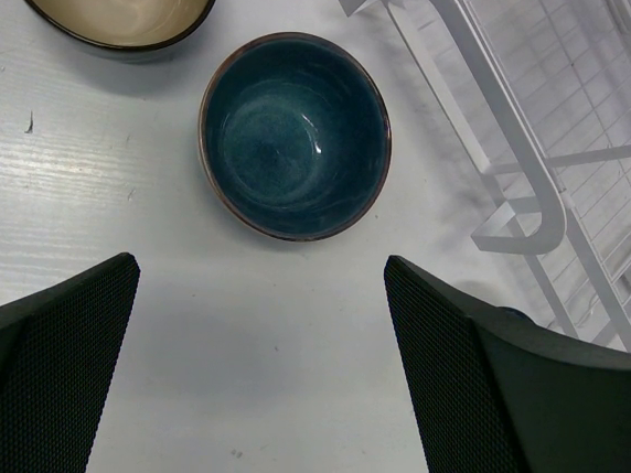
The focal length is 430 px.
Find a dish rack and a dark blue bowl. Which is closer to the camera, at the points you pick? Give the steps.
Dish rack: pixel (514, 31), depth ≈ 45.4 cm
Dark blue bowl: pixel (296, 130), depth ≈ 34.8 cm
Depths: 34.8 < 45.4
Closer to the camera: dark blue bowl
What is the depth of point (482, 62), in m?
0.24
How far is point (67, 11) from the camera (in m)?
0.28
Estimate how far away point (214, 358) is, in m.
0.33
